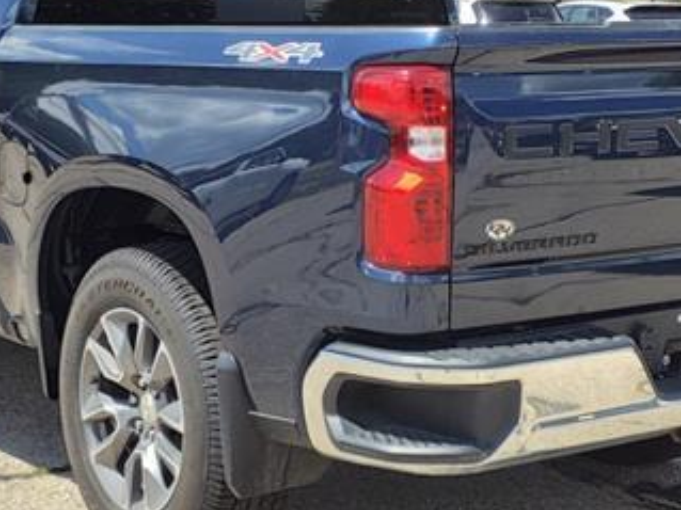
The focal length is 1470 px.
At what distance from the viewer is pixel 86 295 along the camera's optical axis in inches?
160

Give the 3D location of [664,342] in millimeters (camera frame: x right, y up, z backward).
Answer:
(804, -216, -3674)

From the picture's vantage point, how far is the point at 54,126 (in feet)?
13.5

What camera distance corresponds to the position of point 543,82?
3.31 m

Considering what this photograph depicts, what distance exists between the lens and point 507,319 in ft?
11.0

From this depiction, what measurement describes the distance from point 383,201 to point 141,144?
857mm

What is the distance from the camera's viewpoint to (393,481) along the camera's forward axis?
190 inches

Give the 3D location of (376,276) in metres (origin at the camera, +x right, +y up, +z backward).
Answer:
(0.08, -0.05, -3.23)

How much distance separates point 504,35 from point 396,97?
0.93 ft

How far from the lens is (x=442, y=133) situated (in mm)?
3193

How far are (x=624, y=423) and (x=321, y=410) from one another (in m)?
0.71

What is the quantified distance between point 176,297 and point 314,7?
185 centimetres

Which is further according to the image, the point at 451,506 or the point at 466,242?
the point at 451,506

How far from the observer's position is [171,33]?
3.82 metres

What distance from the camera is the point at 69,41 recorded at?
162 inches

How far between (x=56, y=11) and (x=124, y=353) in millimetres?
1226

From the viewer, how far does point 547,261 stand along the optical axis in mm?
3386

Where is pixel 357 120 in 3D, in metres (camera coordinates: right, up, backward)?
(0.04, 0.30, -3.25)

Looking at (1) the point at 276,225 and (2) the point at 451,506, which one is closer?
(1) the point at 276,225

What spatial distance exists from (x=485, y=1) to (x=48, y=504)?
11941 millimetres
